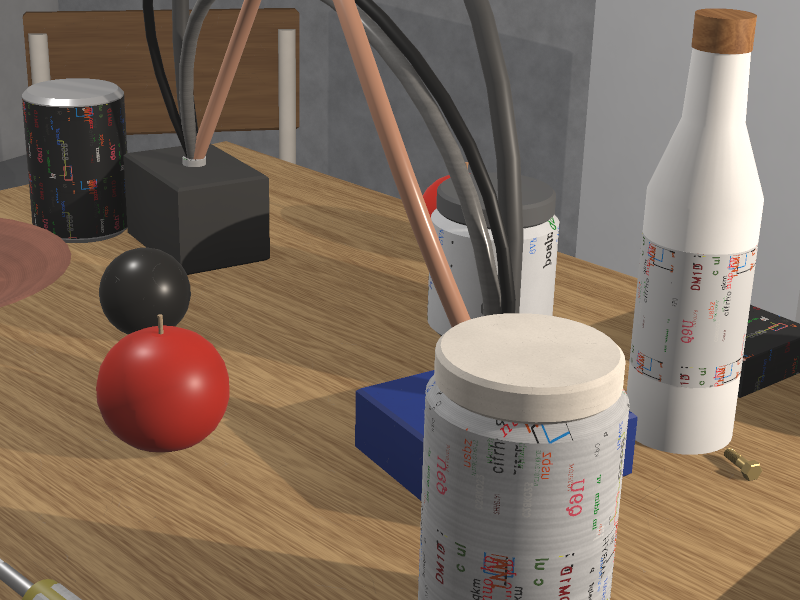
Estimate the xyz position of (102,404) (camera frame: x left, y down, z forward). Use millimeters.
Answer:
(153, 54, 688)

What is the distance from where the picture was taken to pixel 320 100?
12.595ft

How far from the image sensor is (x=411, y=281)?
94.7 cm

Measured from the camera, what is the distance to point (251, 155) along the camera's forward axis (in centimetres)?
123.0

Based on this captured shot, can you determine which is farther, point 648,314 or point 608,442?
point 648,314

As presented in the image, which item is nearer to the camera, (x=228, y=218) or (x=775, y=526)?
(x=775, y=526)

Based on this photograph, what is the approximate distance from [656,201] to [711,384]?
10.3 cm

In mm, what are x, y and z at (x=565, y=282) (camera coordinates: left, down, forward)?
(-118, -12, 953)

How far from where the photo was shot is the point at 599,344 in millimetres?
515

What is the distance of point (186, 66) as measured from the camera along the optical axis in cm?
92.1

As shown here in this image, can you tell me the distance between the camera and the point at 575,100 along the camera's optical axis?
134.13 inches

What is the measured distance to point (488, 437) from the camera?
1.592ft

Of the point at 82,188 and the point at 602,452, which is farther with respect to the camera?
the point at 82,188

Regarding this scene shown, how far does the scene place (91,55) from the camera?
2.05 metres

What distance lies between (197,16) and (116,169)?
16.8 centimetres

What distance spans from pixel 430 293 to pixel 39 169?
326mm

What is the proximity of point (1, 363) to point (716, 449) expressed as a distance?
0.42 meters

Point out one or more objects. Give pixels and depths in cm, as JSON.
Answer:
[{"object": "bottle", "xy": [699, 252], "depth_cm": 67.8}, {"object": "ball", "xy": [144, 290], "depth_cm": 81.2}]
